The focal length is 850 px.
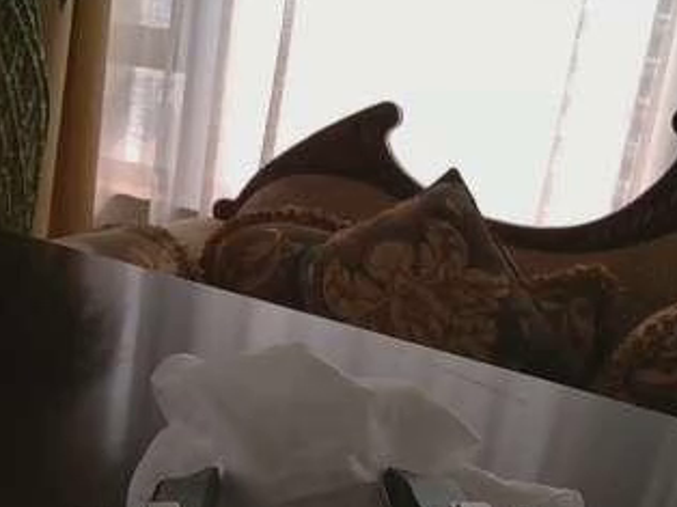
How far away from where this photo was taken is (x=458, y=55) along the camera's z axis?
2.18m

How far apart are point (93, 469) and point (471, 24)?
2061 mm

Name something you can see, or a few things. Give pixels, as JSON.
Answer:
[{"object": "wad", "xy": [285, 423]}]

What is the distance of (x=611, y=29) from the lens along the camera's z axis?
2.04m

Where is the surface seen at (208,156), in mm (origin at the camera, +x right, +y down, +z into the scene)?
(-386, -283, 2471)

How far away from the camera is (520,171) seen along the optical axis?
2.16 m

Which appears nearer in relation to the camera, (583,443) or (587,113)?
(583,443)

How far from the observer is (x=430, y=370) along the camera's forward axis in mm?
374

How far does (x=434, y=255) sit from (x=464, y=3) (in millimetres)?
1067

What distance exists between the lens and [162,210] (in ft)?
8.44

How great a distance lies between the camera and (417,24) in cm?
220.9

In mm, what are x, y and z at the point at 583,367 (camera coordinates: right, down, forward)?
(373, 178, 1318)

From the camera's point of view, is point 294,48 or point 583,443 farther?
point 294,48

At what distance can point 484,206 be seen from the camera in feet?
7.20

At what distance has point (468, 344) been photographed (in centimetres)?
123.7

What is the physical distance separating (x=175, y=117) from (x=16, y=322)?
2.24m

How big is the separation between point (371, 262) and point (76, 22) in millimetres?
1577

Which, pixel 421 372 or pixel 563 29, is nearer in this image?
pixel 421 372
